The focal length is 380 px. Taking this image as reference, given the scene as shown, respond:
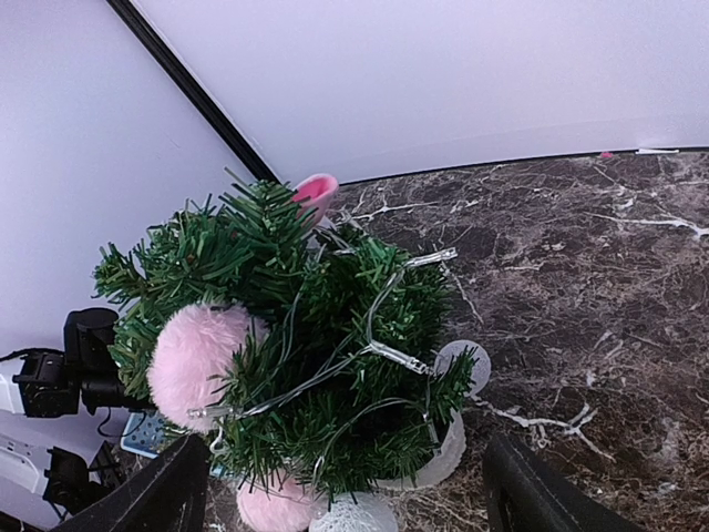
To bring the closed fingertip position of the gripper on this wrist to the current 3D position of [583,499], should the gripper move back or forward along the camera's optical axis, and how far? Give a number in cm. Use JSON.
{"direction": "back", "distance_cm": 3.7}

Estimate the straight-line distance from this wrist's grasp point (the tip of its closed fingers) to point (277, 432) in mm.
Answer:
70

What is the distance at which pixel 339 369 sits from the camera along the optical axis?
0.154 m

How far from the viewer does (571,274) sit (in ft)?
1.152

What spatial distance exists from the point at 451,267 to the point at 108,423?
0.725 metres

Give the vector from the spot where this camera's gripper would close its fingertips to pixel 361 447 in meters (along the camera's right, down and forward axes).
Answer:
(0.008, 0.038, 0.080)

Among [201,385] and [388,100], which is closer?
[201,385]

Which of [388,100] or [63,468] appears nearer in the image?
[63,468]

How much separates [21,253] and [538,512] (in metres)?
0.789

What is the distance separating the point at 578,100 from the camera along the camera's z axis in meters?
0.416

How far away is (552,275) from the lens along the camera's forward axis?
1.194 feet

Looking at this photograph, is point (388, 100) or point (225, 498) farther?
point (388, 100)

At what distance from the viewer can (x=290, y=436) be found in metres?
0.154

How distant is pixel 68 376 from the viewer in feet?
1.144

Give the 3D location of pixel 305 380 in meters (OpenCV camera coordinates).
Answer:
(-0.017, 0.050, 0.161)

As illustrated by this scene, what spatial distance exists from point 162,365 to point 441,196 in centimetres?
50.0

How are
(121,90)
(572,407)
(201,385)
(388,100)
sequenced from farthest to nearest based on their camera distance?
(121,90) → (388,100) → (572,407) → (201,385)

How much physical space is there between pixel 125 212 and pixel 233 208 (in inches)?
25.38

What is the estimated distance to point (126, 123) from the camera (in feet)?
2.194

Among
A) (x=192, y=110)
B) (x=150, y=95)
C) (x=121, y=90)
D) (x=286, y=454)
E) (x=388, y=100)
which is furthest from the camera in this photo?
(x=192, y=110)

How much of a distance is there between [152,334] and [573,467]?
309mm

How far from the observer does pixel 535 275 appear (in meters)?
0.378

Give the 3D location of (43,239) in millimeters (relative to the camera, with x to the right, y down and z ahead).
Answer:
(-562, -50, 555)

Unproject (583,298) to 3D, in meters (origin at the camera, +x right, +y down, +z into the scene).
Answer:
(0.238, 0.032, 0.326)

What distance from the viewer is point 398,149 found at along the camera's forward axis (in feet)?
2.182

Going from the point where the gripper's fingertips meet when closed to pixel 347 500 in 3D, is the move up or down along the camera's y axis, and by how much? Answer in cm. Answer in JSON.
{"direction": "down", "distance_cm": 7.4}

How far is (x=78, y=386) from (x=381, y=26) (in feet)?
2.062
